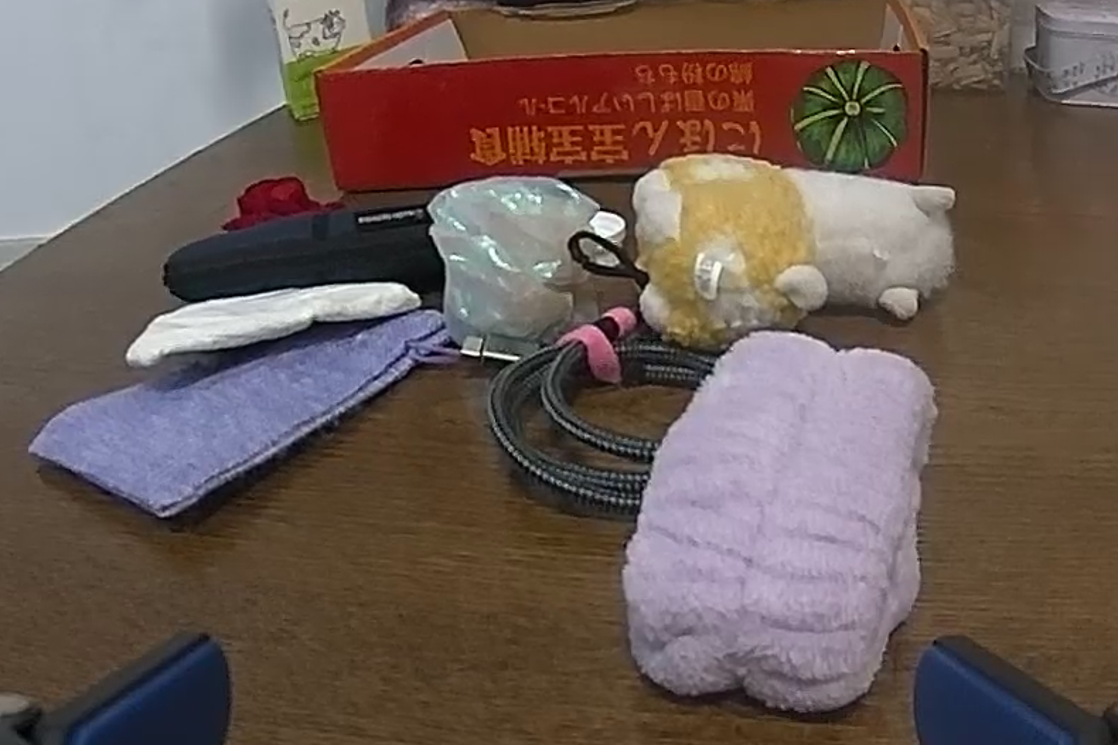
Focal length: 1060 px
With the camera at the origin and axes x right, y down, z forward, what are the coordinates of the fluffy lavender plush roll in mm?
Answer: (38, 32, 202)
